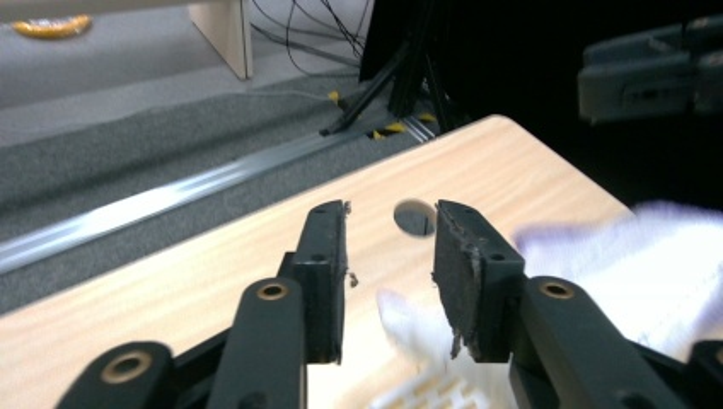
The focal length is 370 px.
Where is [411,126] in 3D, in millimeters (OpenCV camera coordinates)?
(208, -306, 1475)

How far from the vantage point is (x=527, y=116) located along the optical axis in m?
1.116

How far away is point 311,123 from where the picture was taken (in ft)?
4.603

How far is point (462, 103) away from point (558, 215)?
970mm

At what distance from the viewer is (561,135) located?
1.045 meters

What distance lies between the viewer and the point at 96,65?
142.0cm

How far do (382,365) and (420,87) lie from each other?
1.282 m

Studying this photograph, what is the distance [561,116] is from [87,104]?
1.535m

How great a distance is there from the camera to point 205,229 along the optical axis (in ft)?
3.408

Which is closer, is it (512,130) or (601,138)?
(512,130)

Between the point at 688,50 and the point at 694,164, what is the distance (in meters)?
0.863

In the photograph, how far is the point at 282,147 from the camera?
4.223 ft

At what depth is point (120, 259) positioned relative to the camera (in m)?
0.937

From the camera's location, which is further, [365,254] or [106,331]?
[365,254]

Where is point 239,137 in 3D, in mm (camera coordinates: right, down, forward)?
(-422, -233, 1296)

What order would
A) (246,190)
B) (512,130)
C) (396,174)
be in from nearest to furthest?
(396,174) < (512,130) < (246,190)

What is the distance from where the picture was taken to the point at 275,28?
5.817 feet
